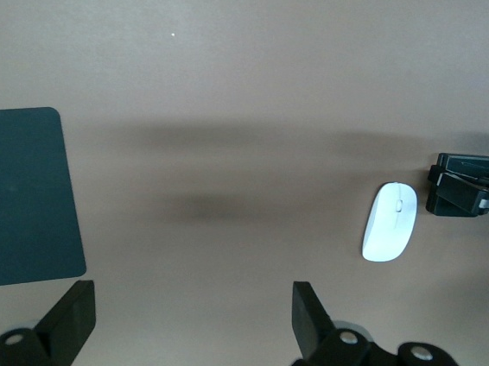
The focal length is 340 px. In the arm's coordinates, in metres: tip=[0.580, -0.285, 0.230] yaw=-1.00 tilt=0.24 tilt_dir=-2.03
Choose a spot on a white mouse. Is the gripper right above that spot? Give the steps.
White mouse: at (390, 225)
Spot straight below the gripper: (180, 158)
Error right in the image ≈ 0.271 m
Error up in the image ≈ -0.107 m
Image right, in the arm's axes = (cos(yaw), sin(yaw)) = (cos(-1.00), sin(-1.00)) = (0.540, -0.841)
Image up, in the arm's axes = (-sin(yaw), cos(yaw)) = (0.841, 0.540)
Move = error right * image right + error up * image up = 0.271 * (0.540, -0.841) + (-0.107) * (0.841, 0.540) = (0.056, -0.286) m
Target = tip + move = (0.580, -0.285) + (0.056, -0.286) = (0.636, -0.571) m
Distance to move = sqrt(0.056^2 + (-0.286)^2) = 0.291 m
Lined up (within 0.02 m)? 0.291 >= 0.02, so no
